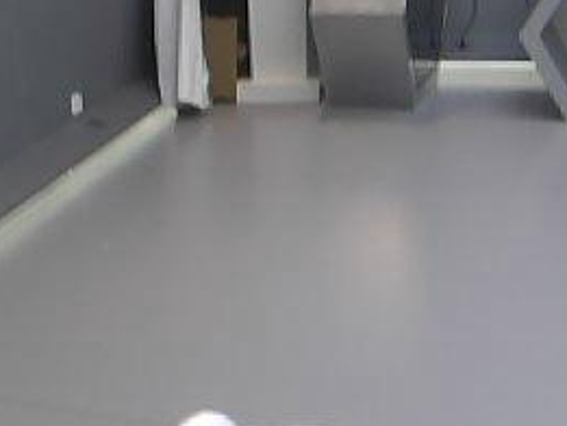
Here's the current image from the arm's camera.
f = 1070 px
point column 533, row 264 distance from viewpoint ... 3.53 m.
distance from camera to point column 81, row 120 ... 4.85 m.
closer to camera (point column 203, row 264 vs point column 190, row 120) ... Point column 203, row 264.
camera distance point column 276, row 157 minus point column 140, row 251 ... 1.00 m.
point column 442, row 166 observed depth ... 4.50 m.
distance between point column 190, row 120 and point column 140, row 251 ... 1.74 m.
